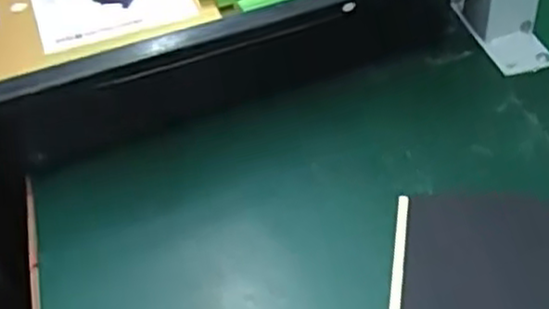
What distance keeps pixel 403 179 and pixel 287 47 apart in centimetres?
10.2

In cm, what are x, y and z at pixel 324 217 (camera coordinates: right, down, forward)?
(2.6, 3.3, 38.6)

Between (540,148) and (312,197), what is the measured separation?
0.471 feet

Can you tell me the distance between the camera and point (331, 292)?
14.28 inches

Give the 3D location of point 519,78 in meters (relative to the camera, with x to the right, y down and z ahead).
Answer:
(0.159, -0.049, 0.462)

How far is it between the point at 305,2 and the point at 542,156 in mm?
166

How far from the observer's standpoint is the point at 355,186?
15.58 inches

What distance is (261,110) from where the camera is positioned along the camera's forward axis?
1.424 feet

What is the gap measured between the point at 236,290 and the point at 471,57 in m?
0.218

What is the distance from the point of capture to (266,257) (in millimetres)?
385

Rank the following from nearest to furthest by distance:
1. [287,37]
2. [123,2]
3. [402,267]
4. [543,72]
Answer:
[402,267] → [287,37] → [543,72] → [123,2]

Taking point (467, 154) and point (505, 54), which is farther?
point (505, 54)

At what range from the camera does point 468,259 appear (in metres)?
0.381

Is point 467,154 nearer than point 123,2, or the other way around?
point 467,154

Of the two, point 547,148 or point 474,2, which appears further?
point 474,2

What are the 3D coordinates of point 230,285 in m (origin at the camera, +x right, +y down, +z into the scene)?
(-0.021, 0.065, 0.381)

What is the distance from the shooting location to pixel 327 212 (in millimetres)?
387

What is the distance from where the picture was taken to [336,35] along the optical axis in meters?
0.437

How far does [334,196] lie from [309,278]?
4.8 centimetres

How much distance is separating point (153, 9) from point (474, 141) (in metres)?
0.238

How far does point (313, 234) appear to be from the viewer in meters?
0.383

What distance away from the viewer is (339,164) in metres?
0.400

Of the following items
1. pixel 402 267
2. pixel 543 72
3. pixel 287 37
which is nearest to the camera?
pixel 402 267
